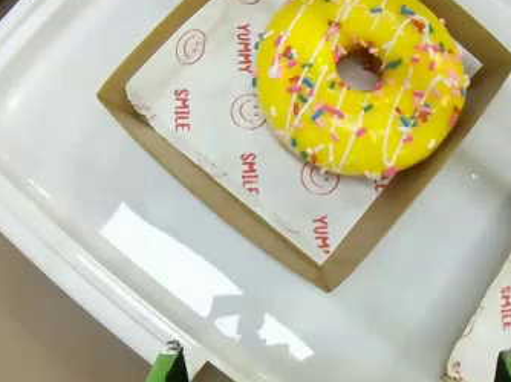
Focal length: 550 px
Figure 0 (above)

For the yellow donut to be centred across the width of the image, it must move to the left.
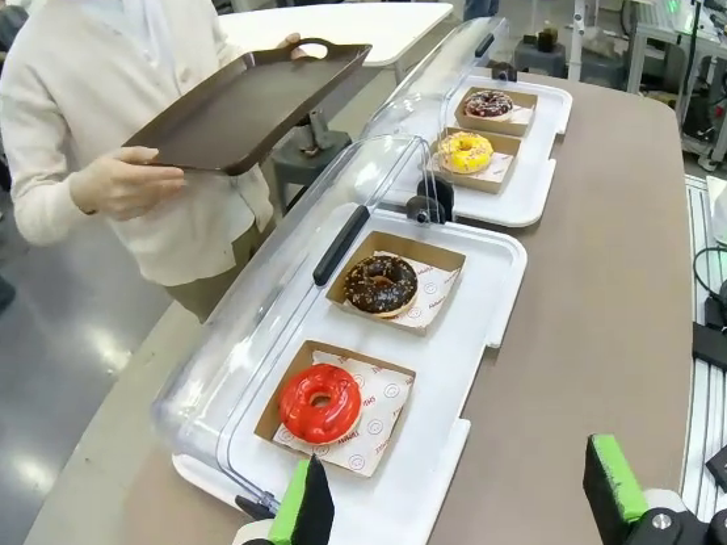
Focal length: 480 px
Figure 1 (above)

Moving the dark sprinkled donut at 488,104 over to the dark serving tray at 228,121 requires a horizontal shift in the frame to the left.
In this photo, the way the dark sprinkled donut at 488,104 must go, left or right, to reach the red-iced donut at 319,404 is left.
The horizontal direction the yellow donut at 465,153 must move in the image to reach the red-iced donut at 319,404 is left.
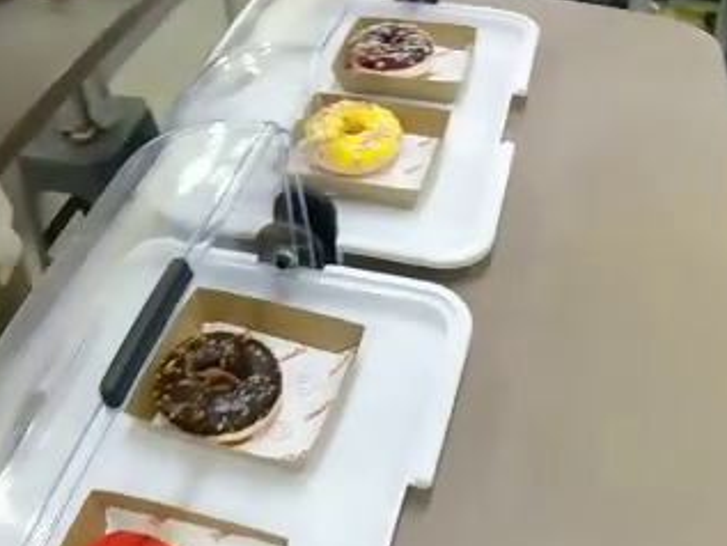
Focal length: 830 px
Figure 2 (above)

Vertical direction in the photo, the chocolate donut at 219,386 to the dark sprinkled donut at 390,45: up.
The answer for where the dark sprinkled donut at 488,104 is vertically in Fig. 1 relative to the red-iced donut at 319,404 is up.
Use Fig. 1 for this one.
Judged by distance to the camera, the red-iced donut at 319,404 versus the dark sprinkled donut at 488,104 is closer.
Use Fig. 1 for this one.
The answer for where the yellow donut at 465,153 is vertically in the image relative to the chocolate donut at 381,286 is up.
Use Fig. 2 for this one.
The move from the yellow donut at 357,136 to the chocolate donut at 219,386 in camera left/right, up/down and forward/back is 0.11m left, 0.24m down and 0.17m back.
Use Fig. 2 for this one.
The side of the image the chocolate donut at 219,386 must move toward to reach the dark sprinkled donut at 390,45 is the right.
